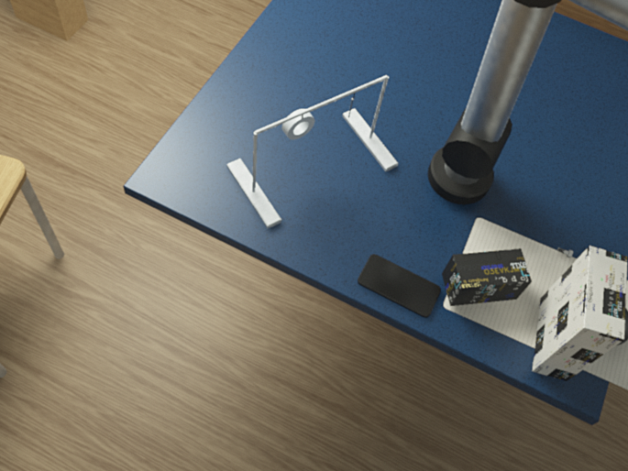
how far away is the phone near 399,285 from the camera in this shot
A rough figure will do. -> about 1.2 m
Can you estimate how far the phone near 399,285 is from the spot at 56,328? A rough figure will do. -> about 1.2 m
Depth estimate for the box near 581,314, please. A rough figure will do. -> about 1.0 m
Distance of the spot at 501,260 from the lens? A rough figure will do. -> about 1.2 m
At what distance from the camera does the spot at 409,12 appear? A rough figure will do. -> about 1.6 m
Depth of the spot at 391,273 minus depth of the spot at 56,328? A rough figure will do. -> about -0.7 m
